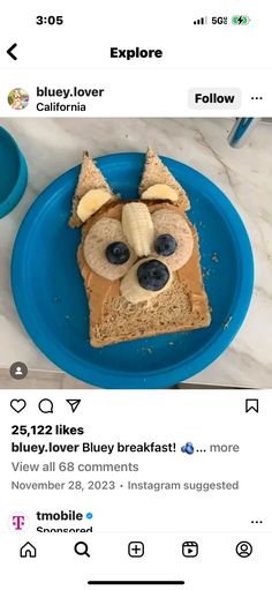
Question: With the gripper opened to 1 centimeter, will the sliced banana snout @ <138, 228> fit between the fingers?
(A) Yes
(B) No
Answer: (B)

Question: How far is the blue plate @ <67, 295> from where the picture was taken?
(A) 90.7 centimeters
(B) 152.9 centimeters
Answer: (A)

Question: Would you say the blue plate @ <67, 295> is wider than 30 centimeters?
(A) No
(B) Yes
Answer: (A)

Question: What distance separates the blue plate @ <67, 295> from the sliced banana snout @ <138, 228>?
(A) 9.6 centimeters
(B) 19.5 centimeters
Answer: (A)

